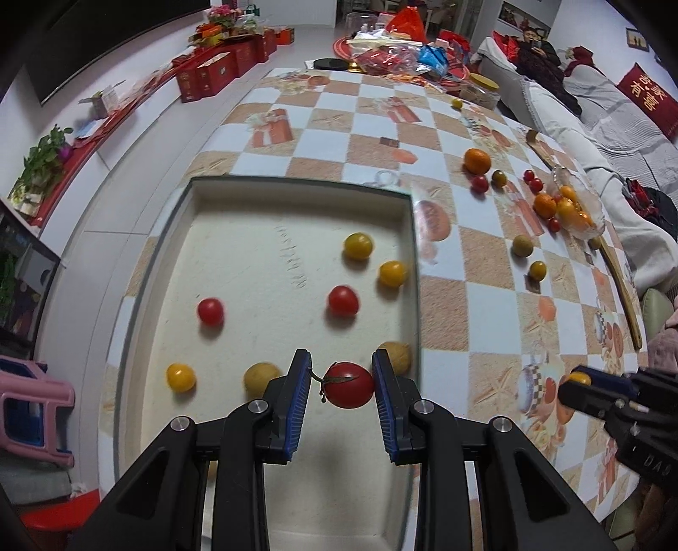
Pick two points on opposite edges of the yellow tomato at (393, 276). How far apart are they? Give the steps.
Actual span ~ 2.1 cm
Edges: (393, 260), (393, 287)
Apparent span = 287 - 260 = 27 px
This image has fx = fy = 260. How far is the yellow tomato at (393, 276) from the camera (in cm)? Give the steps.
Distance = focal length * actual span / apparent span = 260 * 2.1 / 27 = 20.2 cm
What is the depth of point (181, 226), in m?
0.206
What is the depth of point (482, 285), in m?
0.227
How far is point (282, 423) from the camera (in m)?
0.073
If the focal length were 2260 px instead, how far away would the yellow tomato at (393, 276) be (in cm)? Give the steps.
Distance = focal length * actual span / apparent span = 2260 * 2.1 / 27 = 175.8 cm
